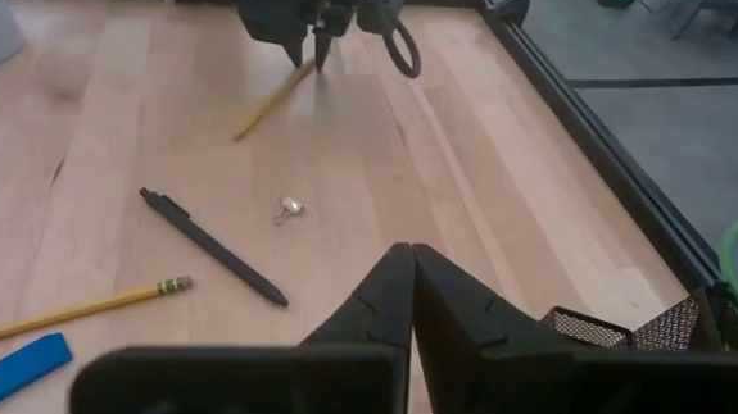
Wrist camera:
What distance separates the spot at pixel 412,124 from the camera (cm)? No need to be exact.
42 cm
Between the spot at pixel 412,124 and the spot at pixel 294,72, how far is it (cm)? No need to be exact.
14 cm
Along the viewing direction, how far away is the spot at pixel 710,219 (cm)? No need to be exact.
160 cm
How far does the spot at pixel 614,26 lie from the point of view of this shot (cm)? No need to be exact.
257 cm
